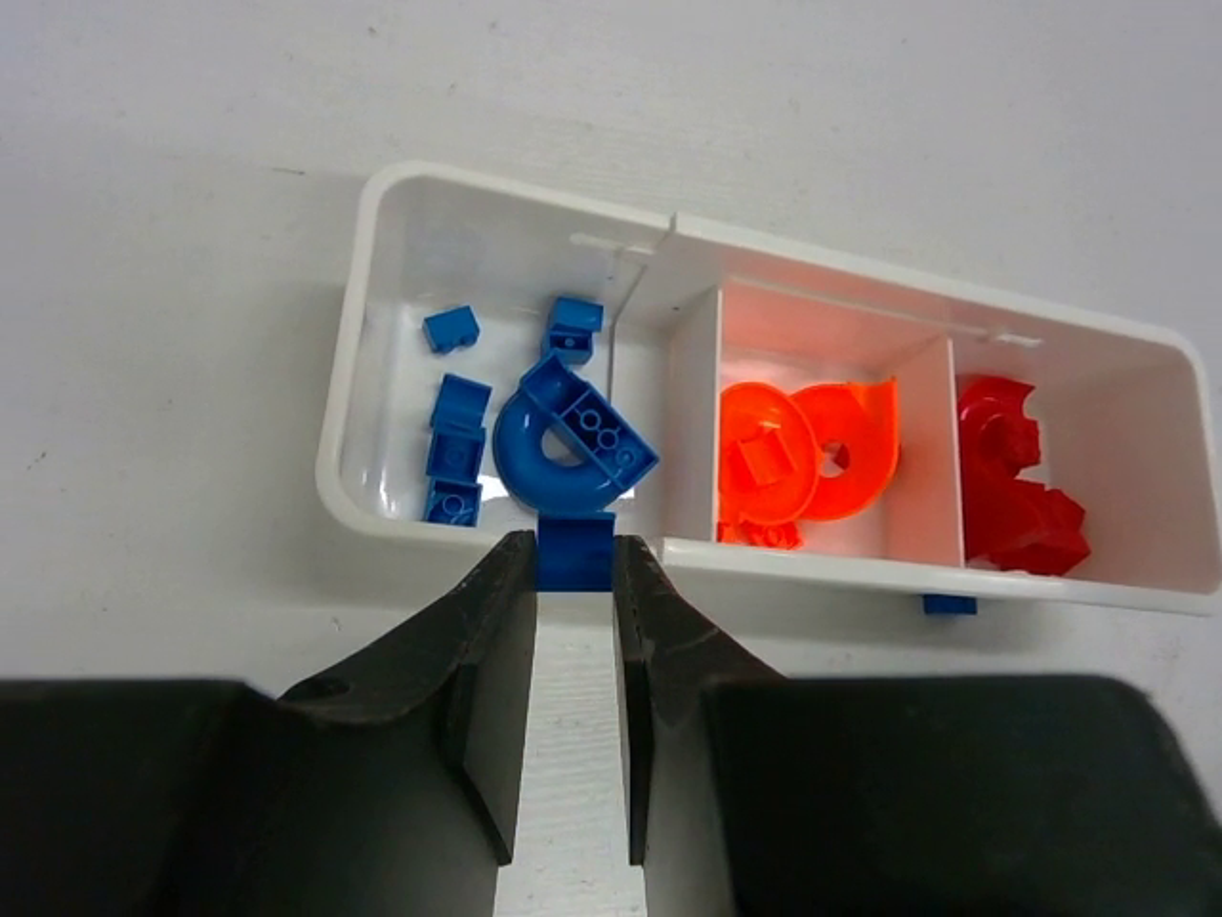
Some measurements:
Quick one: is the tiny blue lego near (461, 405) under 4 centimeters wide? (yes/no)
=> yes
